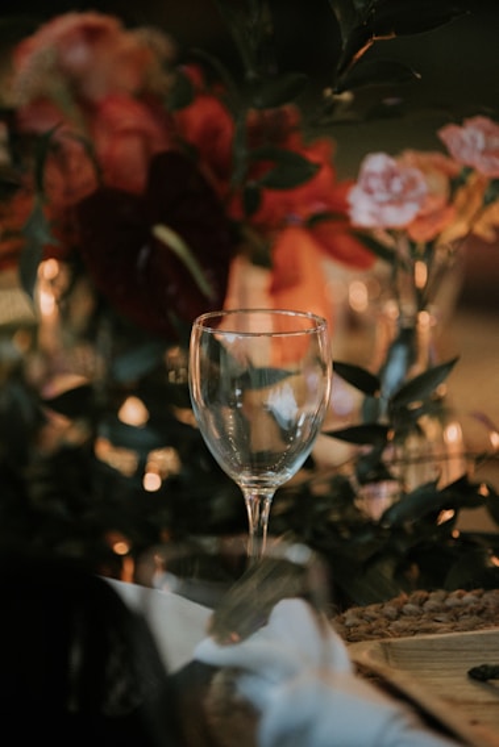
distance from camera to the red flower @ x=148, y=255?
46.0 in

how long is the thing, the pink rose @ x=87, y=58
4.5 in

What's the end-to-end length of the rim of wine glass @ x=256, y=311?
2.7 in

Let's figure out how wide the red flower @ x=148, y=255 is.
4.5 in

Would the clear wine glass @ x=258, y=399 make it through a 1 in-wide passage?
Nope

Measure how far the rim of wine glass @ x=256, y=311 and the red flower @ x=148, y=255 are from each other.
9.3 in

